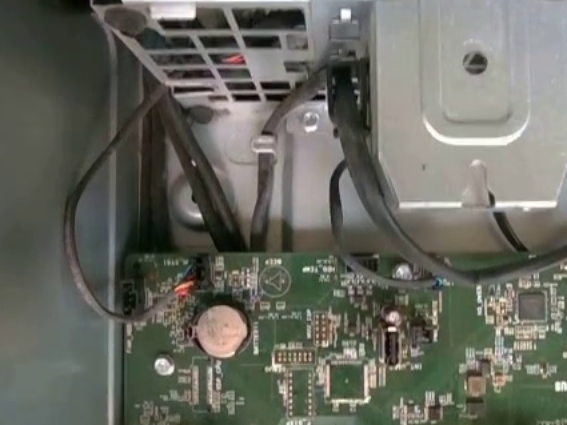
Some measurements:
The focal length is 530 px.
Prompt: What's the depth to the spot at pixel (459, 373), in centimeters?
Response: 20.0 centimeters

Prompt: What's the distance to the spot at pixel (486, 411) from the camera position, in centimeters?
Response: 19.7 centimeters

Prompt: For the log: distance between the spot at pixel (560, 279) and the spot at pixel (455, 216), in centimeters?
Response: 4.9 centimeters

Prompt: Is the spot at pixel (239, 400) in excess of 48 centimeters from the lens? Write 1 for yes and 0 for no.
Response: 0

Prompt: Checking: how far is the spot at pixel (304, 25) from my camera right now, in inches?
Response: 6.0 inches

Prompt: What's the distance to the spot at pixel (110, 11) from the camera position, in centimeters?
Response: 14.7 centimeters

